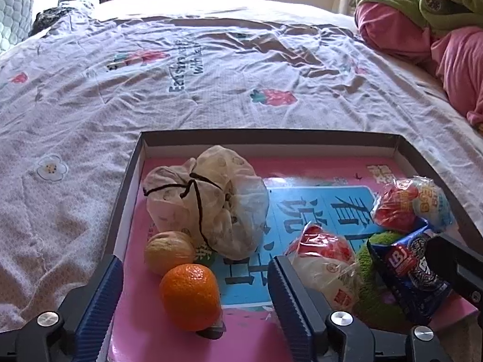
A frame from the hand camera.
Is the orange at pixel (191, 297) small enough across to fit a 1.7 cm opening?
No.
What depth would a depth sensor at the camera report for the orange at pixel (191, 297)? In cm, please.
About 14.7 cm.
